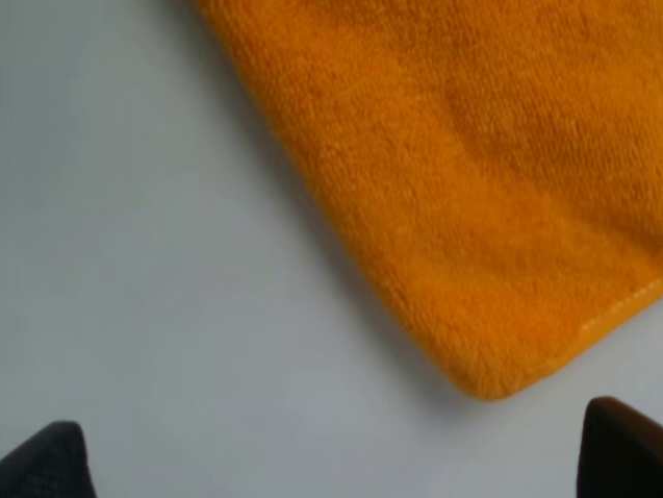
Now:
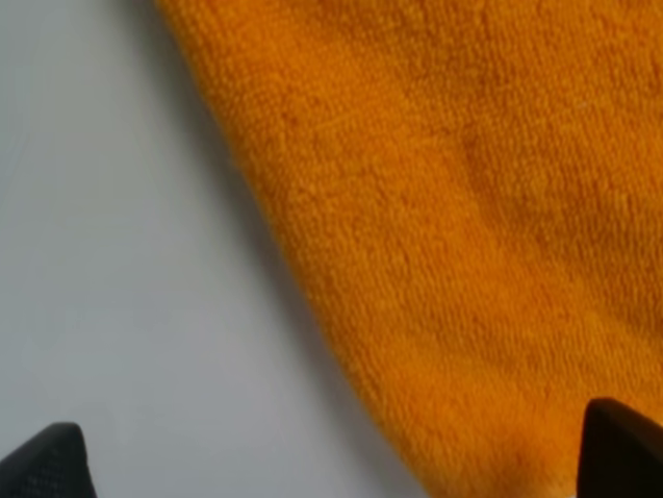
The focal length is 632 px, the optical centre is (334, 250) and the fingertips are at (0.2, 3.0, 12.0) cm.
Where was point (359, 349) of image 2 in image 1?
[387, 268]
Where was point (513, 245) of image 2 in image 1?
[493, 172]
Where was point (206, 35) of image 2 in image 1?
[246, 34]
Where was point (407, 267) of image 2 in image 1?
[415, 199]
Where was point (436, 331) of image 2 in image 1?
[443, 248]
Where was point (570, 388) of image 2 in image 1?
[553, 280]
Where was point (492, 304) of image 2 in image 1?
[484, 221]
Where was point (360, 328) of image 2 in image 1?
[385, 252]
